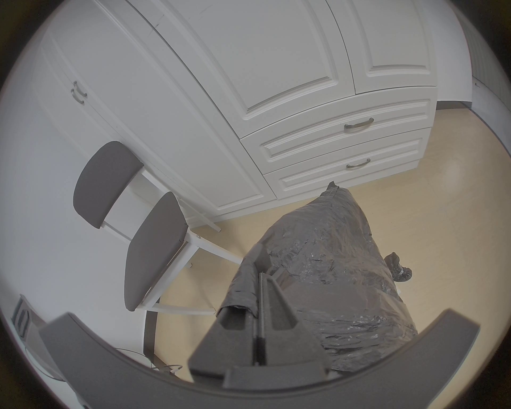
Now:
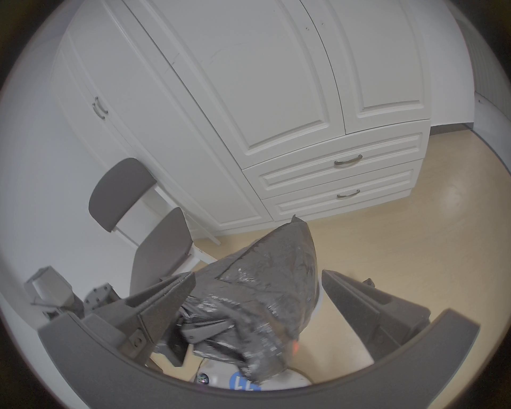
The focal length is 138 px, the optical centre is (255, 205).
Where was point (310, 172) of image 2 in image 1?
[318, 138]
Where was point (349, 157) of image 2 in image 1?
[360, 120]
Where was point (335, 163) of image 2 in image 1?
[345, 127]
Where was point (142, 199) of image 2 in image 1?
[130, 187]
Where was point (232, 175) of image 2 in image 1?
[228, 146]
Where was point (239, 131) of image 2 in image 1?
[235, 92]
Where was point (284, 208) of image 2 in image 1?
[289, 182]
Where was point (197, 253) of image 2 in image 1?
[194, 239]
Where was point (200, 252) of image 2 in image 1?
[198, 238]
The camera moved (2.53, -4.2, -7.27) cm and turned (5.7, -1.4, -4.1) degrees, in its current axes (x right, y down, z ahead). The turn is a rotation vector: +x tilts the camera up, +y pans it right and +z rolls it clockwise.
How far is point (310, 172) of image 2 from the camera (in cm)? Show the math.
Same point in image 1: (318, 138)
Lens distortion: too large to triangulate
Depth ~ 50.7 cm
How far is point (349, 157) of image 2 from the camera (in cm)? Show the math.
Same point in image 1: (360, 120)
Lens distortion: too large to triangulate
Depth ~ 42.8 cm
